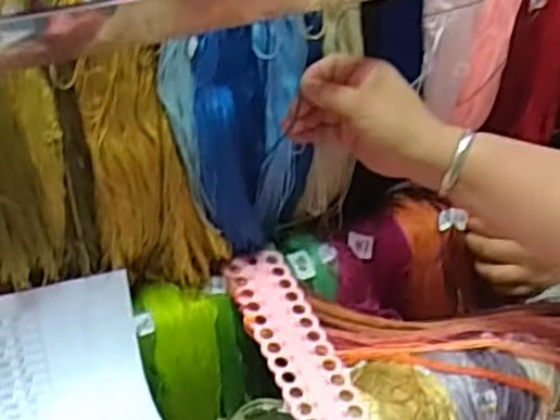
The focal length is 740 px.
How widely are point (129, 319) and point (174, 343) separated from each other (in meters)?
0.053

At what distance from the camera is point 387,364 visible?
0.649m

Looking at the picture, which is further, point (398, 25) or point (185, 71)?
point (398, 25)

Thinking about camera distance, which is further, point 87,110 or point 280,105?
point 280,105

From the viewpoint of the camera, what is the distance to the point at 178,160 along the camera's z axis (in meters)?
0.604

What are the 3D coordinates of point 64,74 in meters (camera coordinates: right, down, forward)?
(-0.152, -0.096, 0.521)

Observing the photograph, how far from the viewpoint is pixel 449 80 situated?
731 millimetres

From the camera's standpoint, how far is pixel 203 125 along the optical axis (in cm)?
60.1

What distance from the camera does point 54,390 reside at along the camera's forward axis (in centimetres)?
60.8

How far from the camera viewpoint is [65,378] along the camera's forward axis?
612mm

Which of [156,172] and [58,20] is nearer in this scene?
[58,20]

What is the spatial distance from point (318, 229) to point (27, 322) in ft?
0.999

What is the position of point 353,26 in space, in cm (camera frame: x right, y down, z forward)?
(6.1, -15.3, 63.1)

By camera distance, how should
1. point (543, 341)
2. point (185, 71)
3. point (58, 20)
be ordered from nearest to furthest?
point (58, 20) < point (185, 71) < point (543, 341)

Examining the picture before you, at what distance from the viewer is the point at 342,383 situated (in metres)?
0.611

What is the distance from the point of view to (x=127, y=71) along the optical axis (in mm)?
552

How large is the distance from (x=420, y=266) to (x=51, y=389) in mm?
397

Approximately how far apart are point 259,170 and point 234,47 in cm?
11.6

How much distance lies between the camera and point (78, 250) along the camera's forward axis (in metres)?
0.591

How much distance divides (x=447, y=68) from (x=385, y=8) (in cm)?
10.9

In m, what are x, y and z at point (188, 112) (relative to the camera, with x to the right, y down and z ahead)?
(-0.073, -0.078, 0.594)

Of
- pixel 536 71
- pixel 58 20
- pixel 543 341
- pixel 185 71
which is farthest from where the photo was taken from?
pixel 536 71

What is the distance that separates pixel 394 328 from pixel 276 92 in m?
0.252
